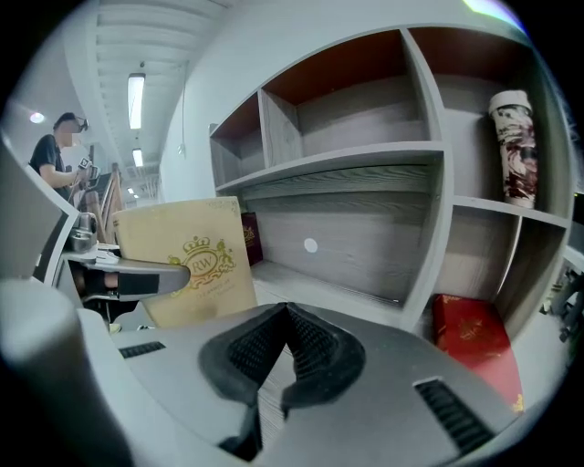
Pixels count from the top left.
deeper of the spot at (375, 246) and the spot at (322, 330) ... The spot at (375, 246).
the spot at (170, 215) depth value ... 0.122 m.
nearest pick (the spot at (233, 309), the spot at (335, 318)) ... The spot at (335, 318).
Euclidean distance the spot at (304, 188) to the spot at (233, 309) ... 0.330 m.
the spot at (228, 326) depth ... 0.069 m.
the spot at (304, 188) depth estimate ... 0.369 m.
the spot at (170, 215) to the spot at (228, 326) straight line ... 0.131 m.
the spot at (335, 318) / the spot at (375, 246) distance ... 0.286 m.
